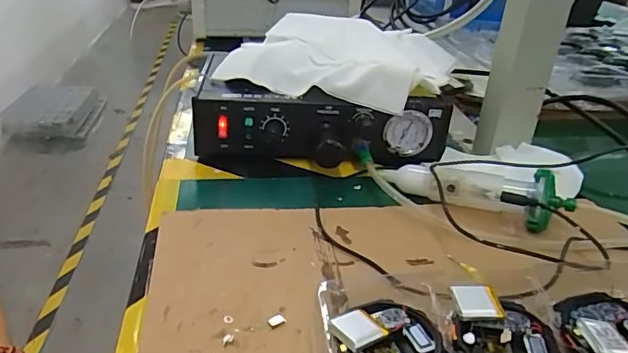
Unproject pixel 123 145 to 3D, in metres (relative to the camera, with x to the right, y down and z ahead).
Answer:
(-0.844, -0.139, 2.178)

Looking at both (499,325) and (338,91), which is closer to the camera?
(499,325)

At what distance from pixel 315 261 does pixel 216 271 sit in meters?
0.07

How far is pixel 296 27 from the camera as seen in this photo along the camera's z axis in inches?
20.80

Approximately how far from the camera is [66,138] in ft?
7.19

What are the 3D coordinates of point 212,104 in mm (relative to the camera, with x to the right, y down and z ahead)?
(-92, -65, 449)

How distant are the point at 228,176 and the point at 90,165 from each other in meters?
1.83

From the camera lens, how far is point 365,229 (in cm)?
38.9

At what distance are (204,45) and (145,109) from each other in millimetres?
1940

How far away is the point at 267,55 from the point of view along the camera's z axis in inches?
19.57

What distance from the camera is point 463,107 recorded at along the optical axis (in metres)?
0.63

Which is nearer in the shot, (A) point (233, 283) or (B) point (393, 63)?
(A) point (233, 283)

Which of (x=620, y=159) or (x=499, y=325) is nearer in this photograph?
(x=499, y=325)

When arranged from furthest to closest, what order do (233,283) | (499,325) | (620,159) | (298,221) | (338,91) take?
(620,159) → (338,91) → (298,221) → (233,283) → (499,325)

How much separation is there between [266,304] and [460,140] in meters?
0.32

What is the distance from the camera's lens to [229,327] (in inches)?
11.51

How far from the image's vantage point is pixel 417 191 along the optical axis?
1.416ft

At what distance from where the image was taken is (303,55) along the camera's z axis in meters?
0.50

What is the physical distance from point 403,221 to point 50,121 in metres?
2.15

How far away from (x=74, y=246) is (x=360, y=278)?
1.42 metres

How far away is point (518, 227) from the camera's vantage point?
40.1 centimetres

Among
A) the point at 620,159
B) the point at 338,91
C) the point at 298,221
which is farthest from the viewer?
the point at 620,159

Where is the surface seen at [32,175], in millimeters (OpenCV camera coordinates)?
(-1170, -4, 2040)
